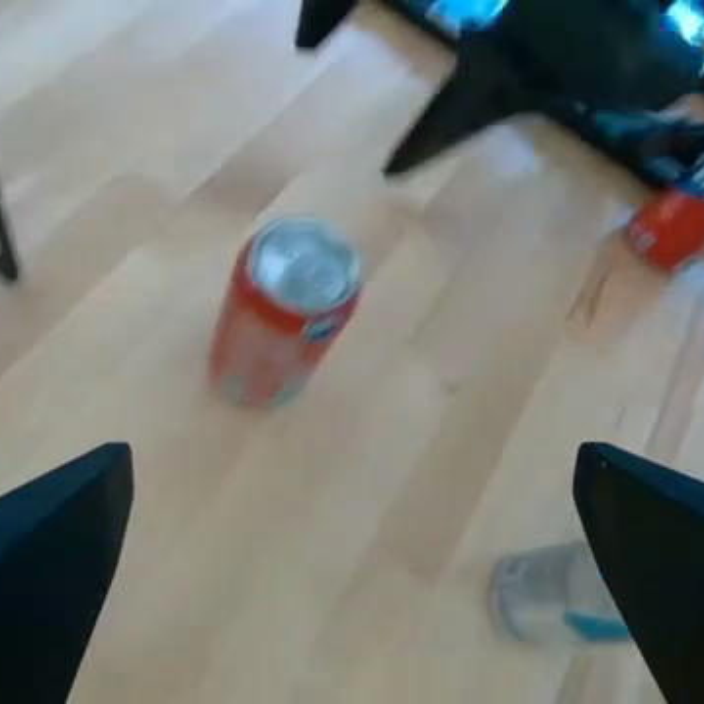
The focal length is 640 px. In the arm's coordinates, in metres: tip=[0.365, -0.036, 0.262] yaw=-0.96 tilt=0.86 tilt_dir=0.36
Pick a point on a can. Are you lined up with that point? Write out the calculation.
Can: pixel (294, 290)
Where the gripper would land if lowered vertically: (174, 612)
Gap right in the image ≈ 0.031 m
Gap up in the image ≈ 0.131 m
Image right, in the arm's axes = (cos(yaw), sin(yaw)) = (cos(-0.96), sin(-0.96)) = (0.574, -0.819)
Image up, in the arm's axes = (-sin(yaw), cos(yaw)) = (0.819, 0.574)
Move = gap right · image right + gap up · image up = 0.031 · (0.574, -0.819) + 0.131 · (0.819, 0.574) = (0.125, 0.050) m
Goal = tip + move = (0.365, -0.036) + (0.125, 0.050) = (0.490, 0.014) m
Length of the move = √(0.125² + 0.050²) = 0.135 m
Lined up (within 0.02 m)? 0.135 ≥ 0.02, so no
